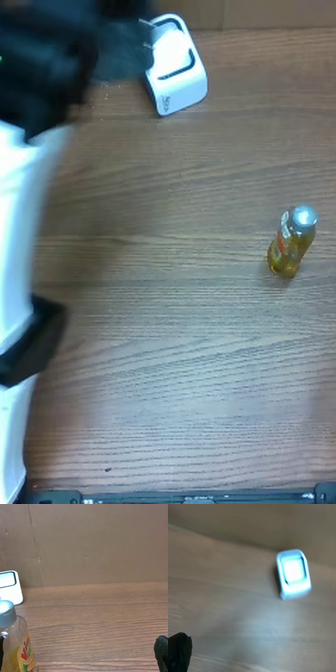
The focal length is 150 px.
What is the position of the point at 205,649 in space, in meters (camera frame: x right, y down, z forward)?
(-0.131, 0.174, 0.433)

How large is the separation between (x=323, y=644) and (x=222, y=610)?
330 mm

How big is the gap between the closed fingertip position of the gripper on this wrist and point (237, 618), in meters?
0.38

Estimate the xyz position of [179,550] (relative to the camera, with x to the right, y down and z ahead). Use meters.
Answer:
(-0.247, -0.127, 0.530)

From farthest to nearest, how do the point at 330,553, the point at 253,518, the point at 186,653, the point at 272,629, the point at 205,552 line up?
the point at 205,552
the point at 330,553
the point at 272,629
the point at 253,518
the point at 186,653

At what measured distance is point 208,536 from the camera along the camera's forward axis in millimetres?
555

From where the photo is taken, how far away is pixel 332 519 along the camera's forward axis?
36.6 cm

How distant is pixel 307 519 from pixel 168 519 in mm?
461

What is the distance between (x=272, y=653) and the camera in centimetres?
43.9

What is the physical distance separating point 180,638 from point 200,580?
43.0cm

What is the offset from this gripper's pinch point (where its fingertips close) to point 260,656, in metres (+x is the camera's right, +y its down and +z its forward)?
(0.019, 0.163, 0.340)

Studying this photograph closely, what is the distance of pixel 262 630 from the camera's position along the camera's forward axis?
45.9cm

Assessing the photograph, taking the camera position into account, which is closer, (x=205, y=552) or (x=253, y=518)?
(x=253, y=518)

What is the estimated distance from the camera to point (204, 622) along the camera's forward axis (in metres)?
0.46

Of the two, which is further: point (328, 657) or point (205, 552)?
point (205, 552)

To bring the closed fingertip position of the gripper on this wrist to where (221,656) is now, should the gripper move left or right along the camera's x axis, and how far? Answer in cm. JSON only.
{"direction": "left", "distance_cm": 8.9}

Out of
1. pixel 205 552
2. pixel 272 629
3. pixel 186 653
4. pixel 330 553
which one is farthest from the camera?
pixel 205 552

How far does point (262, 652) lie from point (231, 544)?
14.72 inches

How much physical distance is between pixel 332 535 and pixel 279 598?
9.66 inches

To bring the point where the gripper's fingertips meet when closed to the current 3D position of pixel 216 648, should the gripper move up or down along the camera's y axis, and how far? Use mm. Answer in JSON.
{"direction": "down", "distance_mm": 138}

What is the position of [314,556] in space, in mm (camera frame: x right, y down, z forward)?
(223, -113, 523)

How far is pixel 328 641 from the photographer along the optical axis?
0.46m

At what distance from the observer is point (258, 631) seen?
0.46 metres

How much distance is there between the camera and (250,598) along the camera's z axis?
490mm

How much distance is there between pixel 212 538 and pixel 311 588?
395 mm

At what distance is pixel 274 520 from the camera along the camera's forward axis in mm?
417

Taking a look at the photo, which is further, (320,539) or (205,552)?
(205,552)
